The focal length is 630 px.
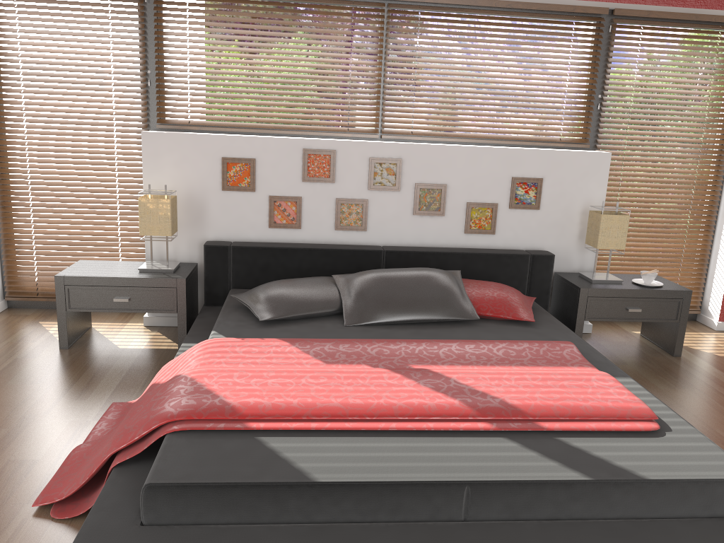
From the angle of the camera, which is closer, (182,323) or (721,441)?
(721,441)

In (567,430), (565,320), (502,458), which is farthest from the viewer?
(565,320)

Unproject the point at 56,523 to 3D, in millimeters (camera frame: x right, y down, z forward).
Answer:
(-990, 816, 2030)

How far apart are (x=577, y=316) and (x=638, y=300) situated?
14.8 inches

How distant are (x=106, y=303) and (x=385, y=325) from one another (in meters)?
1.57

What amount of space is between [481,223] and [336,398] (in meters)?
2.14

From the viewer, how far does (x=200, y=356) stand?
2614 mm

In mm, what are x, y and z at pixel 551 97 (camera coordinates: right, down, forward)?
(1266, -1162, 4197)

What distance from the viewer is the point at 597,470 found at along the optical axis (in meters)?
1.92

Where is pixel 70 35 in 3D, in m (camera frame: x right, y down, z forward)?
(-1.76, -1.42, 3.78)

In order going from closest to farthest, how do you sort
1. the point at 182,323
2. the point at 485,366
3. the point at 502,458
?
the point at 502,458 < the point at 485,366 < the point at 182,323

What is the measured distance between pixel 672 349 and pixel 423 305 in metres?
1.75

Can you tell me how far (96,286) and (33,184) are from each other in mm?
1036

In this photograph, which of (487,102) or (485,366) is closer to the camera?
(485,366)

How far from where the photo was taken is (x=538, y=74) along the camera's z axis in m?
4.08

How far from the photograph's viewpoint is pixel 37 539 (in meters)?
1.95

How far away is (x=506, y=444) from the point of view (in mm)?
2048

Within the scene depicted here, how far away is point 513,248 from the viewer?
4.07m

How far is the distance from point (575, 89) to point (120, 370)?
3333 millimetres

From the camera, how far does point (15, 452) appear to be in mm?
2435

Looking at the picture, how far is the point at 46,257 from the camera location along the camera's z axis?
4102mm

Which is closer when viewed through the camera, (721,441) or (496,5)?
(721,441)

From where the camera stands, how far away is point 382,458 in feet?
6.32
